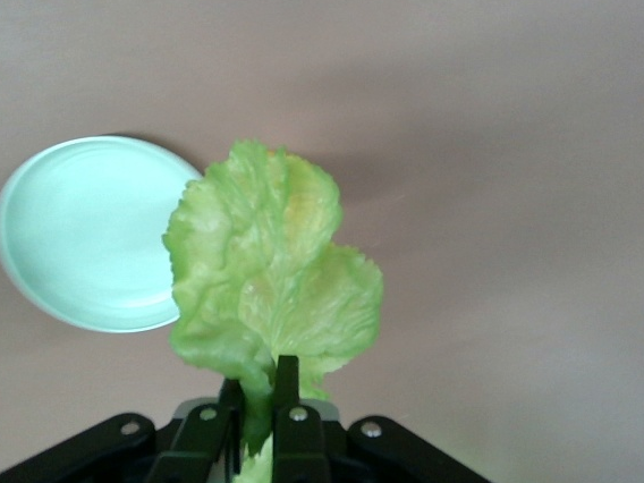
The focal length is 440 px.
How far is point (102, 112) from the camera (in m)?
0.380
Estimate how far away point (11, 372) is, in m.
0.470
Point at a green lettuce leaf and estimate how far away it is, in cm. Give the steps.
Position in the image: (265, 289)
Endpoints: (192, 182), (331, 370)
Apparent size = √((331 - 192)² + (370 - 182)²) = 234 px
Actual size ≈ 8.9 cm
Depth = focal length · actual size / apparent size = 440 · 8.9 / 234 = 16.7 cm
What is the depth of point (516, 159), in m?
0.454
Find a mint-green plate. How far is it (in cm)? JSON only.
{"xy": [84, 209], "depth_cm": 40.5}
